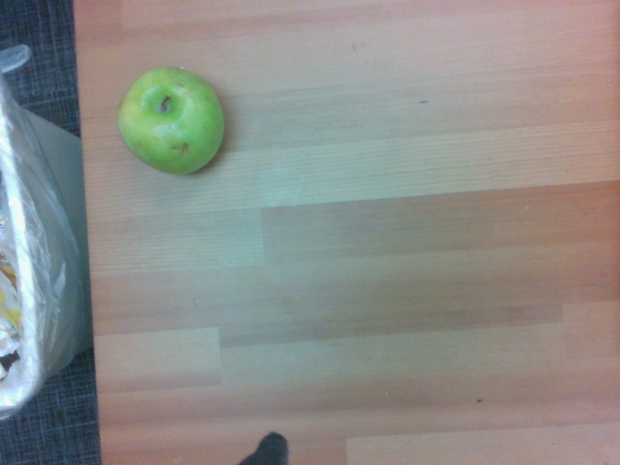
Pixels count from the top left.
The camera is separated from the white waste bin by 52.6 centimeters.
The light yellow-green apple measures 7.1 centimeters across.
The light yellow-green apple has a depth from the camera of 38.6 centimeters.
